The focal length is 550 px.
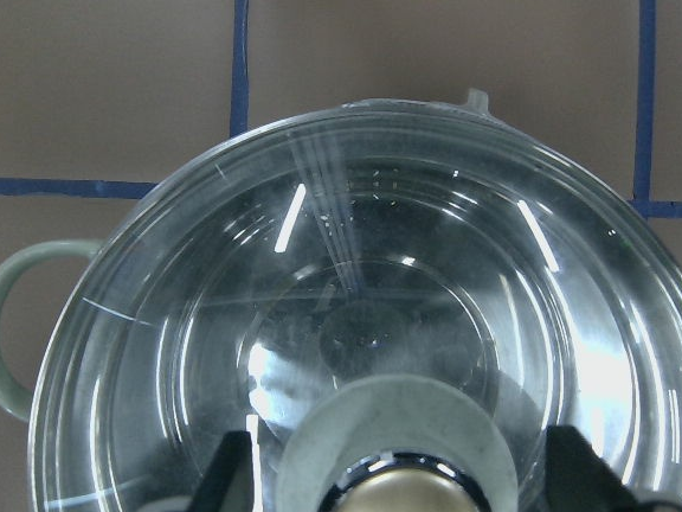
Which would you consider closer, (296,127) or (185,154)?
(296,127)

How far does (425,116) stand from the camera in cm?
18.5

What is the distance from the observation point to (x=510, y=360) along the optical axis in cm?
27.0

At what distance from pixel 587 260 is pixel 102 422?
0.619ft

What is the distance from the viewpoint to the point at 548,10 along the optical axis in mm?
319

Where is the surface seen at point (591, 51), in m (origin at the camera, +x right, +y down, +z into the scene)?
(0.148, -0.121, 0.320)

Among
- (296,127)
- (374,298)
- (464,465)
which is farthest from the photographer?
(374,298)

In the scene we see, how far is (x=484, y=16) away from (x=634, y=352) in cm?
21.3

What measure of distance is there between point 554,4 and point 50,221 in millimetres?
322

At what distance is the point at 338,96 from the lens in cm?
32.1

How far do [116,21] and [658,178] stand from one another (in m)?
0.332

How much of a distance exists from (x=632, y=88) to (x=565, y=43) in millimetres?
49

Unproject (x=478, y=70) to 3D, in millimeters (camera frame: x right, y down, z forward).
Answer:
(81, -109, 320)

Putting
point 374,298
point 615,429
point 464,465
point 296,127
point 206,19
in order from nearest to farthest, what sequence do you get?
point 464,465 < point 296,127 < point 615,429 < point 374,298 < point 206,19

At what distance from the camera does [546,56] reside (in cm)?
32.0

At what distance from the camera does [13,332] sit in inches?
12.92

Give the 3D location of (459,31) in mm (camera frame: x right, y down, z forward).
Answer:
(70, -132, 319)

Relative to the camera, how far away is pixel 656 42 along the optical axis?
31.9 cm

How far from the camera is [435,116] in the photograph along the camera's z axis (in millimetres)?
185

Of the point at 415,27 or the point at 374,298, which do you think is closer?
the point at 374,298

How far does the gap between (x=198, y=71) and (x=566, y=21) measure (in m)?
0.218

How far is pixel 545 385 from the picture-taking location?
25.8 cm

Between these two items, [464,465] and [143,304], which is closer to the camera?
[464,465]
